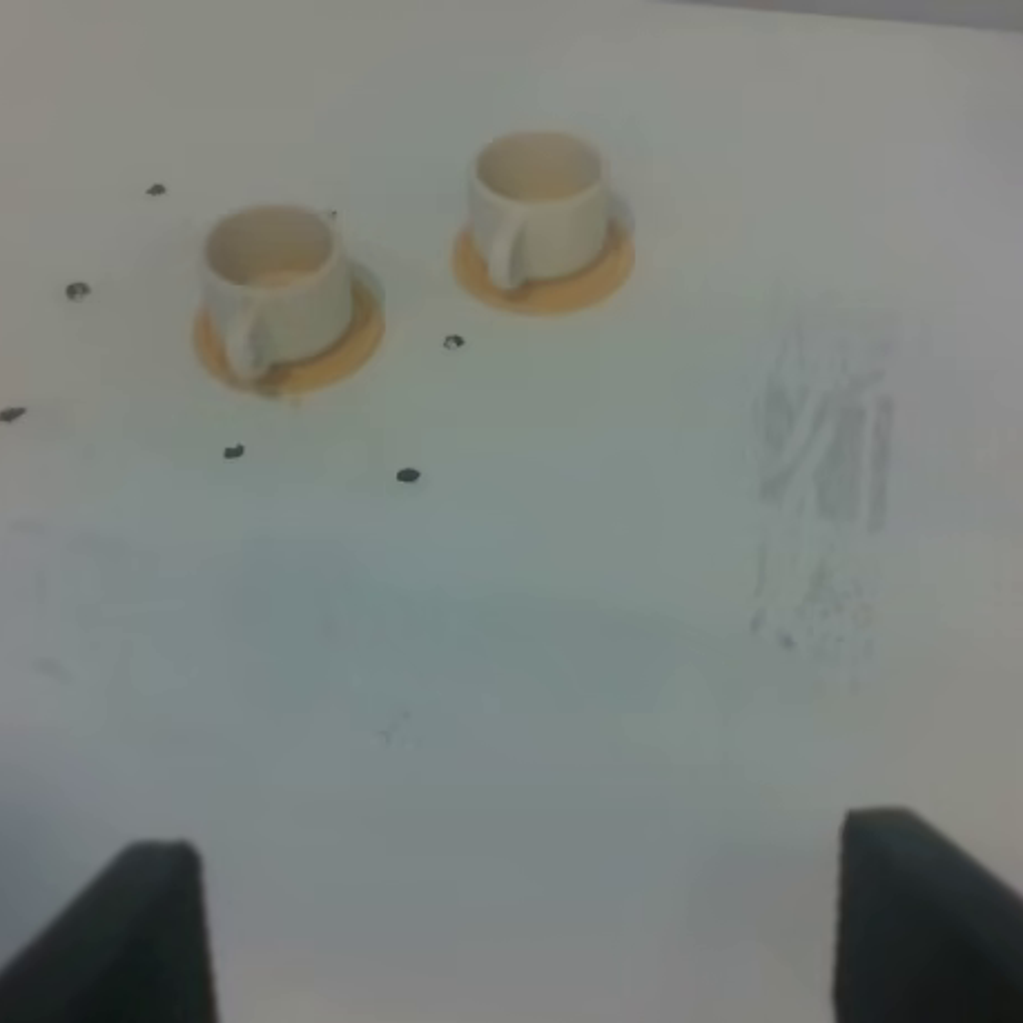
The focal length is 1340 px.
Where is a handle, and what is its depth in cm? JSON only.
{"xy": [504, 273], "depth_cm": 52.7}
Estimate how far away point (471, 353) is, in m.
0.526
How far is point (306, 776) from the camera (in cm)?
40.4
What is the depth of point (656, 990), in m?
0.353
